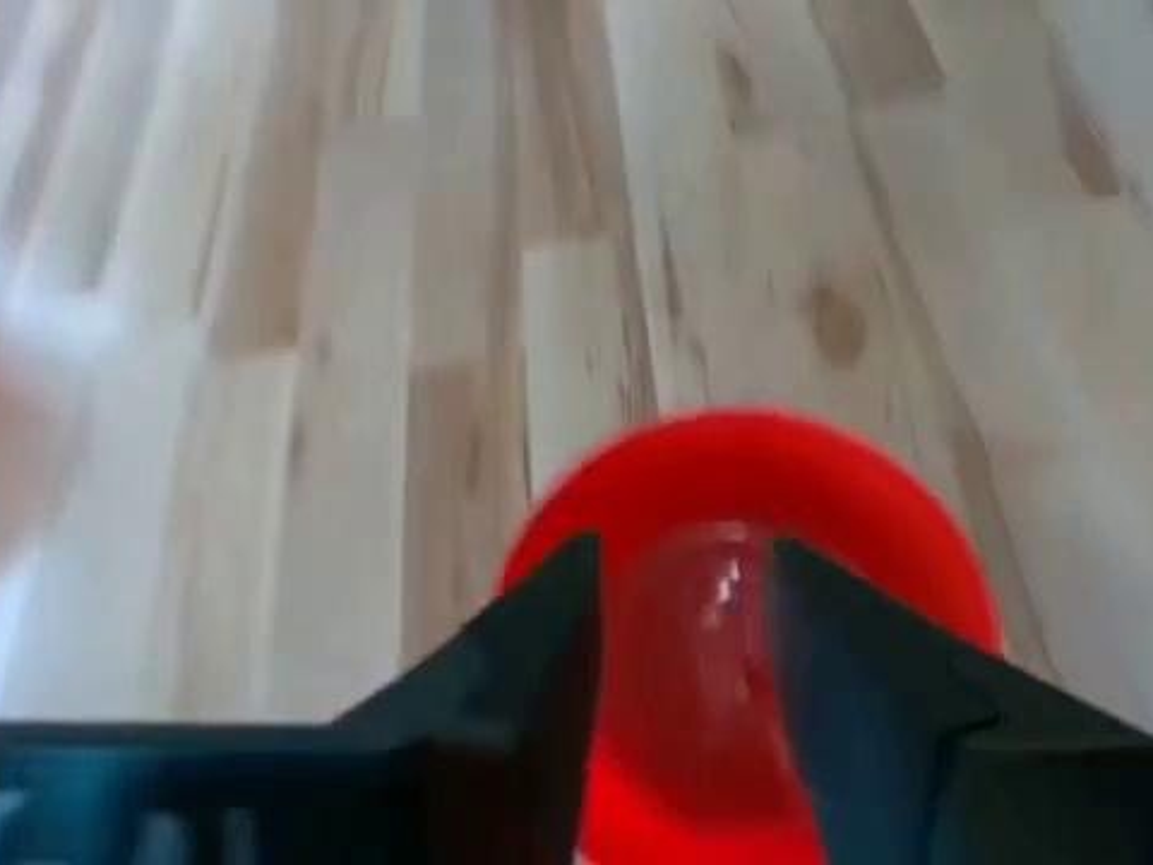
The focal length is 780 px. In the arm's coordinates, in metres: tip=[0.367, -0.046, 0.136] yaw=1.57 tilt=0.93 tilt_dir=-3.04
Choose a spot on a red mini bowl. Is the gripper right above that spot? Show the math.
Red mini bowl: pixel (760, 469)
Going straight down, the gripper lands at: (728, 748)
Error right in the picture ≈ 0.015 m
Error up in the picture ≈ 0.068 m
Picture right, in the arm's axes = (cos(yaw), sin(yaw)) = (cos(1.57), sin(1.57)) = (0.001, 1.000)
Picture up, in the arm's axes = (-sin(yaw), cos(yaw)) = (-1.000, 0.001)
Move = error right × picture right + error up × picture up = 0.015 × (0.001, 1.000) + 0.068 × (-1.000, 0.001) = (-0.068, 0.015) m
New position = tip + move = (0.367, -0.046) + (-0.068, 0.015) = (0.299, -0.031) m
Distance to move = √((-0.068)² + 0.015²) = 0.070 m
Lined up (within 0.02 m)? 0.070 ≥ 0.02, so no
